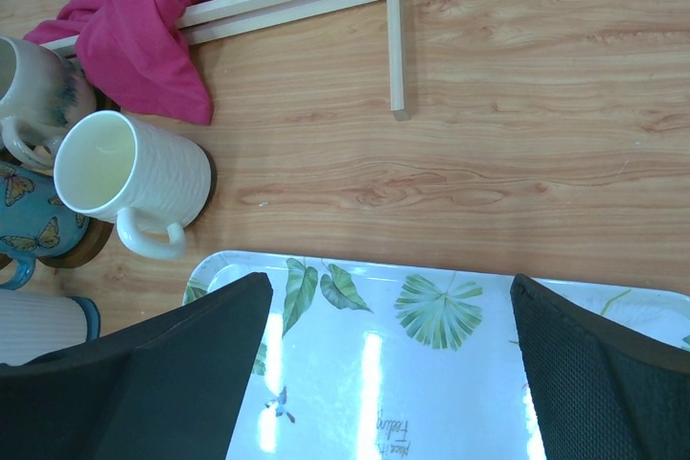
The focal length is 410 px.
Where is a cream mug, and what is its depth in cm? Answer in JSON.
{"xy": [123, 155], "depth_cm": 38.4}
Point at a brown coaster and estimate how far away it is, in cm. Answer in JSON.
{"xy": [85, 249], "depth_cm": 43.8}
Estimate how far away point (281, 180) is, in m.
0.405
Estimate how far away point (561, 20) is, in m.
0.363
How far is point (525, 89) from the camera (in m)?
0.359
